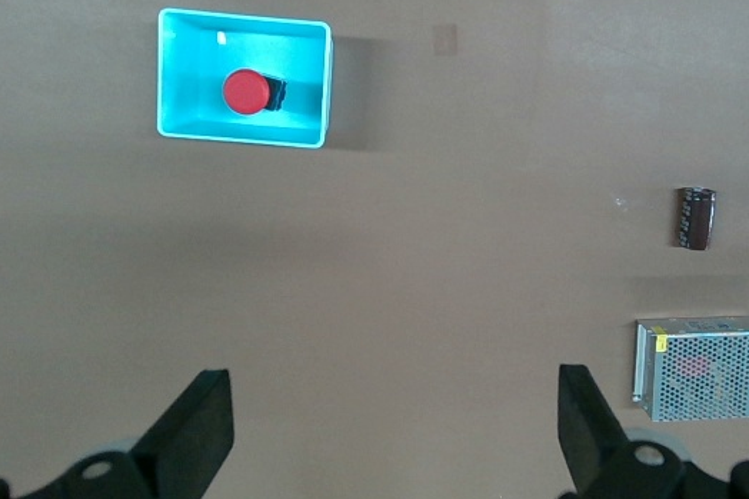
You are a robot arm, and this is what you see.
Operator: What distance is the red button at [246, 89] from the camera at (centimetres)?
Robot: roughly 46.8 centimetres
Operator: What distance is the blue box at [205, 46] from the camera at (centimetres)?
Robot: roughly 53.4 centimetres
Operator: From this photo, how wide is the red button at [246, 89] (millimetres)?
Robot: roughly 38 millimetres
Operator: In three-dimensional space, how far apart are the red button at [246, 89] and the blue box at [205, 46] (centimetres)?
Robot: roughly 10.5 centimetres
